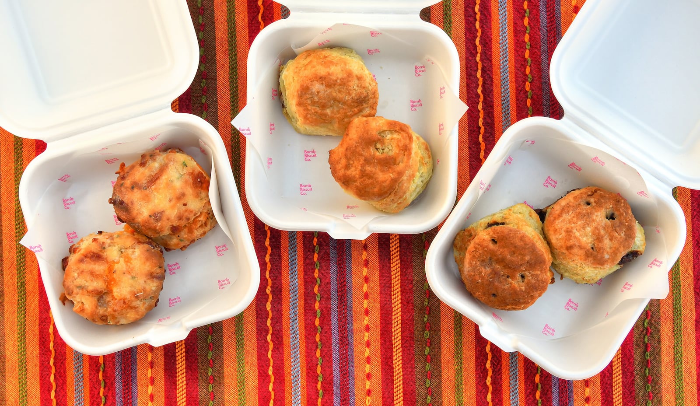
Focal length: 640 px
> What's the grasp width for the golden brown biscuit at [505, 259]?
68 mm.
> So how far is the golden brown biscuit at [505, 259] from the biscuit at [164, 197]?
238 mm.
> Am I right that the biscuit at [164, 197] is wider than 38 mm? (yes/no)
Yes.
